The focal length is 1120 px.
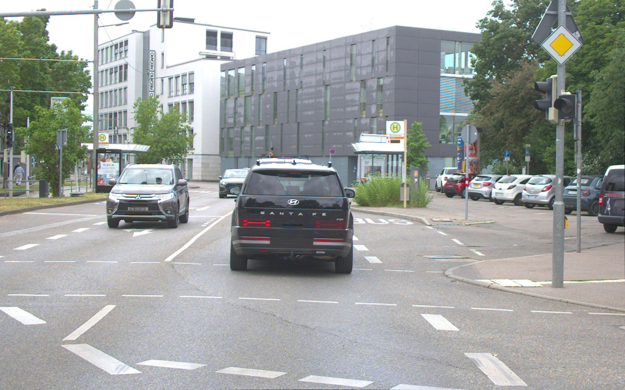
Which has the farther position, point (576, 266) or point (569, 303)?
point (576, 266)

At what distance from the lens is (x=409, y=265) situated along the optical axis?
19.7m

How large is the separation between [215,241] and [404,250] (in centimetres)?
410

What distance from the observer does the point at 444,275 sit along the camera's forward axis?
18067 mm

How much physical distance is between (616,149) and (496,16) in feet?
70.7

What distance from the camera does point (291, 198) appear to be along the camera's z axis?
1601 cm

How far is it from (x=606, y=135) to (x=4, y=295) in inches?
1678

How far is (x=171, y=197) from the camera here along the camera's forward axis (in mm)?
28604

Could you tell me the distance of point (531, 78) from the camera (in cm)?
5843

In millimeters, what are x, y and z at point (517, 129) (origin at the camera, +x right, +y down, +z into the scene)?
(11274, -3343, 60723)

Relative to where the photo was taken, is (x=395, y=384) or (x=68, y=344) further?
(x=68, y=344)

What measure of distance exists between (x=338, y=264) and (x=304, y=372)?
7551 mm

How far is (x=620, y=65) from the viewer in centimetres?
4750

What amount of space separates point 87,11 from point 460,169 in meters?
48.6

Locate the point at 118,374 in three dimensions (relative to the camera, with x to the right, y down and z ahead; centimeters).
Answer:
(-146, 139, 849)

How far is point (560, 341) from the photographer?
10938 mm

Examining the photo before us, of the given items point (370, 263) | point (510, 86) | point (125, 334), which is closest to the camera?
point (125, 334)

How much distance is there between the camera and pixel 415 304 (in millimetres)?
13817

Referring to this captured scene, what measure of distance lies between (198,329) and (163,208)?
17.8 metres

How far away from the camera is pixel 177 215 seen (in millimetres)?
28792

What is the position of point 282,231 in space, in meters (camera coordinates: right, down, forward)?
(-0.40, 0.58, 15.98)

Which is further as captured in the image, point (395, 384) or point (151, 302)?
point (151, 302)

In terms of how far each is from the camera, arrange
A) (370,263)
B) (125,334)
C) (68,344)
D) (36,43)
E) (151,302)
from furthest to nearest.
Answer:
1. (36,43)
2. (370,263)
3. (151,302)
4. (125,334)
5. (68,344)
